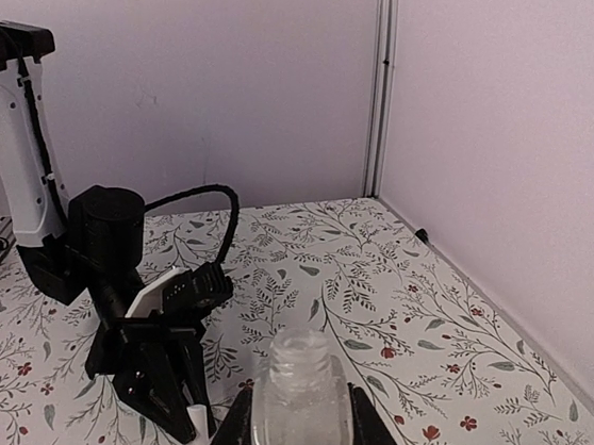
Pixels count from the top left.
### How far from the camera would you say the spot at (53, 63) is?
The spot at (53, 63) sits 20.1 inches from the camera.

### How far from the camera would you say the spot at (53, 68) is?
The spot at (53, 68) sits 20.3 inches from the camera.

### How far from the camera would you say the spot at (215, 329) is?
The spot at (215, 329) sits 15.2 inches from the camera.

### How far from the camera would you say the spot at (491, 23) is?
The spot at (491, 23) sits 15.7 inches from the camera.

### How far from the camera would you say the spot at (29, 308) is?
The spot at (29, 308) sits 14.9 inches from the camera.

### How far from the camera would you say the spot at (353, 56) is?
The spot at (353, 56) sits 25.9 inches from the camera.

